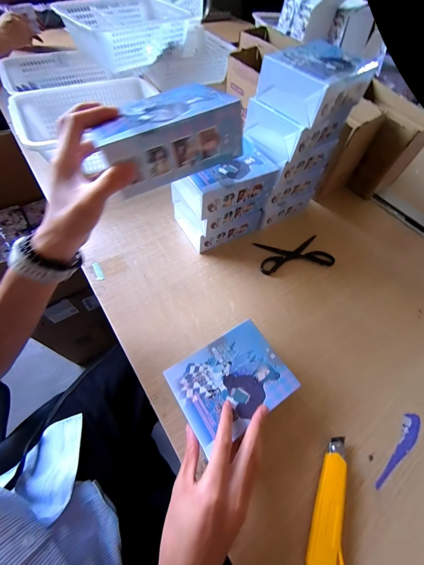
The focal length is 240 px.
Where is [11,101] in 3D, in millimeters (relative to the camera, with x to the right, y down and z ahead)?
(-497, -449, 589)

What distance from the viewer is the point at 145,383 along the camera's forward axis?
14.17 inches

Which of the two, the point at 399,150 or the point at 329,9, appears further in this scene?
the point at 329,9

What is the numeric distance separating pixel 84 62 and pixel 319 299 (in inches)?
41.36

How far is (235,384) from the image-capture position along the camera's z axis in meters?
0.316

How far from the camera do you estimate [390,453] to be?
0.331 m

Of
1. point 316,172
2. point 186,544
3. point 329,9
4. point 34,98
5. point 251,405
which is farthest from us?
point 329,9

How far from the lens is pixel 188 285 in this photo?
45.7cm

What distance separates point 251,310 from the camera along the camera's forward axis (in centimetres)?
43.7

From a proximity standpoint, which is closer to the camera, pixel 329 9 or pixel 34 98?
pixel 34 98

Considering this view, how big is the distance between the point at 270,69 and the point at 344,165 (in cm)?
28.9

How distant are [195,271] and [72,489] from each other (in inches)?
16.31

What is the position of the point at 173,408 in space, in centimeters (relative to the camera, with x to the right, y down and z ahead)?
(-5.6, 18.3, 34.5)

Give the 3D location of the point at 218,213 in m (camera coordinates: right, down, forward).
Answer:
(0.012, -0.121, 0.413)

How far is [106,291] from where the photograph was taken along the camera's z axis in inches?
17.34

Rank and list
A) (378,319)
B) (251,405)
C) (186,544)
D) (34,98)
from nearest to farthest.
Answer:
1. (186,544)
2. (251,405)
3. (378,319)
4. (34,98)

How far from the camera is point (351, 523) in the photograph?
289 millimetres

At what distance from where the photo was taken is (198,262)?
1.605ft

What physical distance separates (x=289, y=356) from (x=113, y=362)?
1.269ft

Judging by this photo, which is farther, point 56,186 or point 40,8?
point 40,8

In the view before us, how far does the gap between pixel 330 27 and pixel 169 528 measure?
138.4 centimetres

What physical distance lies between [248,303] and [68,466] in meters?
0.422

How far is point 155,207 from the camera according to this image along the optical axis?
22.68 inches
